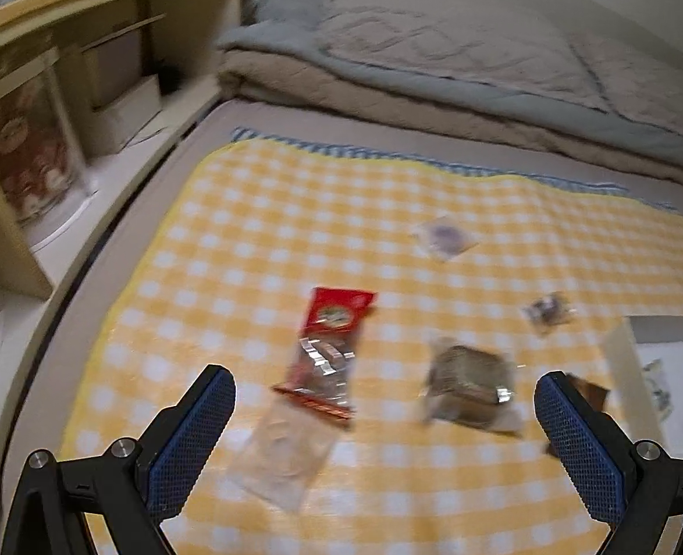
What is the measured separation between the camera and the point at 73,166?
0.378m

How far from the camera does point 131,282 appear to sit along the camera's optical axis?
12.41 inches

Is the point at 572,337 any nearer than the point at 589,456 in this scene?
No

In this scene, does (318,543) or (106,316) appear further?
(106,316)

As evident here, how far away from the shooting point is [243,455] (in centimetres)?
23.6

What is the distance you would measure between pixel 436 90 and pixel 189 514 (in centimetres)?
75.0

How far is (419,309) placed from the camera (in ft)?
1.159

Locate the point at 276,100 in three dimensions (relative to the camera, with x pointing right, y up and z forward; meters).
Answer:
(-0.137, 0.352, 0.668)

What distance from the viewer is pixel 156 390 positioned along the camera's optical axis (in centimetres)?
25.5

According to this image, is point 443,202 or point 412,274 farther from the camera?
point 443,202

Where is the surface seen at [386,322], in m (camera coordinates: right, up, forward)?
(0.042, -0.042, 0.340)

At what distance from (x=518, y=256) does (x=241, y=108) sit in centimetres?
57.3

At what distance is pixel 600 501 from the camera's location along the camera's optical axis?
0.056 m

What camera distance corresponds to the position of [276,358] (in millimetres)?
299

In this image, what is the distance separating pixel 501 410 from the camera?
255 millimetres

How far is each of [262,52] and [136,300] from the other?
1.827 ft

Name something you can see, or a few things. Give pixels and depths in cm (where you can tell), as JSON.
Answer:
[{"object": "silver-brown packet", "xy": [470, 383], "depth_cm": 26.4}, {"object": "checked cloth", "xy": [325, 223], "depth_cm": 42.8}, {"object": "red-topped packet", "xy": [328, 348], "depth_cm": 29.1}, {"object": "clear flat packet", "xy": [284, 449]}]

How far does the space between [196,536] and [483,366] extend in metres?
0.254
